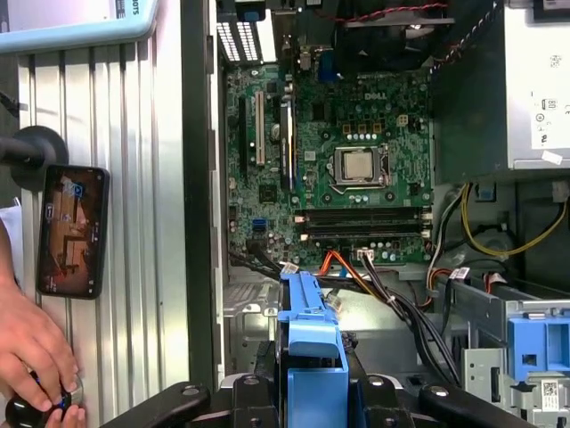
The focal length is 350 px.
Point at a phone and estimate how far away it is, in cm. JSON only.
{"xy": [74, 233], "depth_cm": 43.7}
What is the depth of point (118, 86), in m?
0.448
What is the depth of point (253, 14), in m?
0.300
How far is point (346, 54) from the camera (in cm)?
33.6
